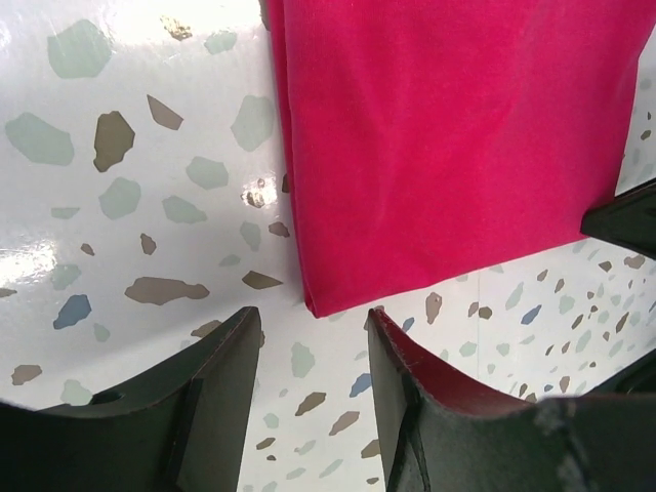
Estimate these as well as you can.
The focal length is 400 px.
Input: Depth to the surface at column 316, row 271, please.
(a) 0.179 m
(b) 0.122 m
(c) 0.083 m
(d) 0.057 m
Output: (a)
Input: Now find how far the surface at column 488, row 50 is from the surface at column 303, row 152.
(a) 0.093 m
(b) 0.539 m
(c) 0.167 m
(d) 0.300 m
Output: (a)
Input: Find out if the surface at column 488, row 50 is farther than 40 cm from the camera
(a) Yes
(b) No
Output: (b)
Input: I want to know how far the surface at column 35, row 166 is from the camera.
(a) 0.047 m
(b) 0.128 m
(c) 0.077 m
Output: (b)
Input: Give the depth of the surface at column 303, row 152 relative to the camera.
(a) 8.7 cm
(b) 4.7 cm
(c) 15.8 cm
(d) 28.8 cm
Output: (c)
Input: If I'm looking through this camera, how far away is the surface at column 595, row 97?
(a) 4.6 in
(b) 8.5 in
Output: (b)
